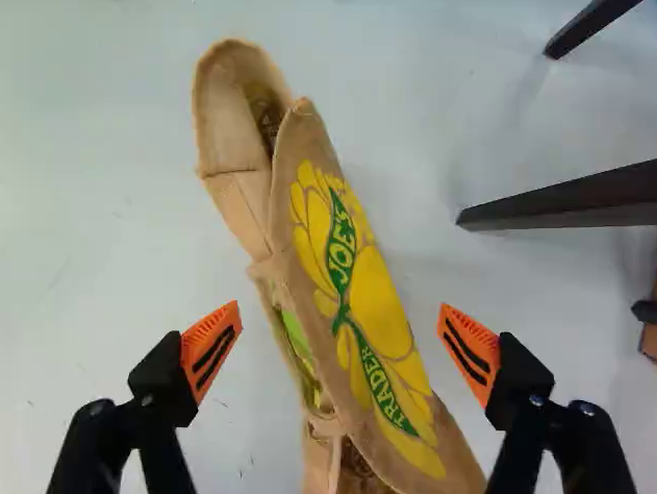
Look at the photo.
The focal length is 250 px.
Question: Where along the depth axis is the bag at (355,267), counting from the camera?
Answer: 31.6 cm

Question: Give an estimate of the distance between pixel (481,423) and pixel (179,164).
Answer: 79.4 cm

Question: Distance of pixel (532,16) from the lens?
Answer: 46.5 cm

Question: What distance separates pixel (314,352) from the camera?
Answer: 19.7 cm

